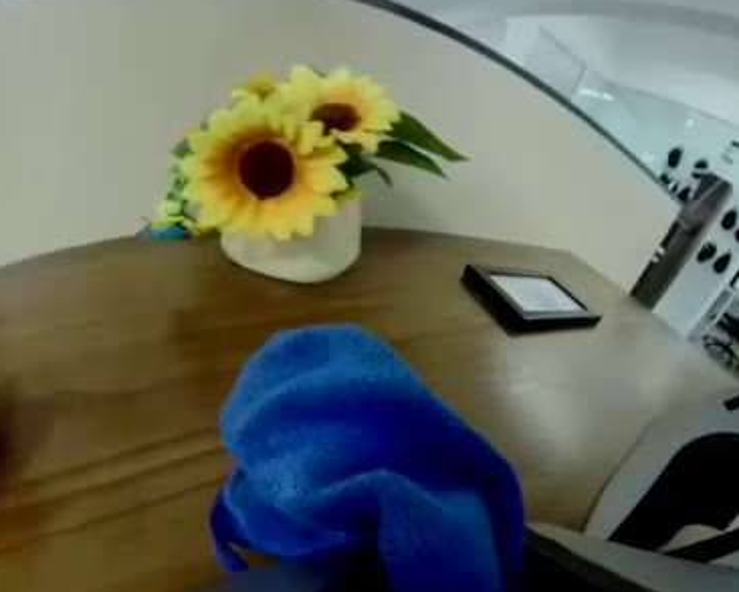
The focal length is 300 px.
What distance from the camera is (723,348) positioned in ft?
5.56

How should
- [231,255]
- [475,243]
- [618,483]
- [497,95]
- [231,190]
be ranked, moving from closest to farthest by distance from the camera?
[618,483]
[231,190]
[231,255]
[497,95]
[475,243]

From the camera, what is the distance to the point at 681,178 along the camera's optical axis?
2.02 meters

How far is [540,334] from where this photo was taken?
0.893 feet

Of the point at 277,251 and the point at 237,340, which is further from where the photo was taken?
the point at 277,251

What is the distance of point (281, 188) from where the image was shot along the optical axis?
216 mm

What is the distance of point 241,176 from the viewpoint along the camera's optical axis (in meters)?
0.21

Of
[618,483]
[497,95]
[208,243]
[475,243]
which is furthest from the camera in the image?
[475,243]

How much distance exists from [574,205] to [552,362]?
0.47 meters

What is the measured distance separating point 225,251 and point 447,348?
23.6 centimetres

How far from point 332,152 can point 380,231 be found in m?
0.23

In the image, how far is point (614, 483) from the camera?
0.238 ft

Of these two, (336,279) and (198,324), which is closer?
(198,324)

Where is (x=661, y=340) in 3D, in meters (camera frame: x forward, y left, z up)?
(0.328, -0.446, -0.046)

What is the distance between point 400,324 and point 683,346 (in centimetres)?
50.0

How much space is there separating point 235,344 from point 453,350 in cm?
15.7

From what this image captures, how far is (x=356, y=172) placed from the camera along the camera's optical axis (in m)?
0.27

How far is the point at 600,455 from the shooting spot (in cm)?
14.6

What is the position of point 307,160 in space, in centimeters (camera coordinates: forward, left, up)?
(20.5, 4.2, 8.6)

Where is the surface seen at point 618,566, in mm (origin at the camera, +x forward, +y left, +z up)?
(33, -50, -58)

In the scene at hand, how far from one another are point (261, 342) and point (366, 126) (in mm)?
161

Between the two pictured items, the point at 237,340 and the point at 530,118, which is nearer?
the point at 237,340

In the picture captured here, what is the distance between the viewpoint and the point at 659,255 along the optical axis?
3.264 feet
